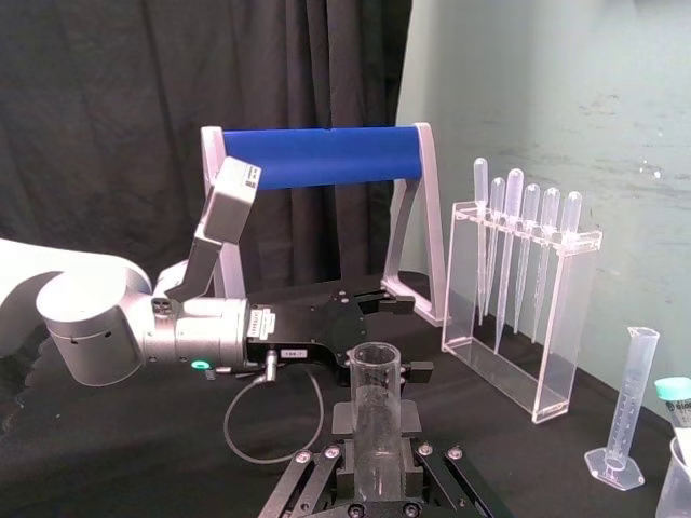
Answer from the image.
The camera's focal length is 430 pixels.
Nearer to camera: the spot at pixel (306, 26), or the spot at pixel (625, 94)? The spot at pixel (625, 94).
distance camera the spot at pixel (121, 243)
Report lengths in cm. 113.6 cm.
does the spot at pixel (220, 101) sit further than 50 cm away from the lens Yes.
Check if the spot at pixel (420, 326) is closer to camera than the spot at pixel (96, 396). No.
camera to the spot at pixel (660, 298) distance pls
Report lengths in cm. 68.2 cm.
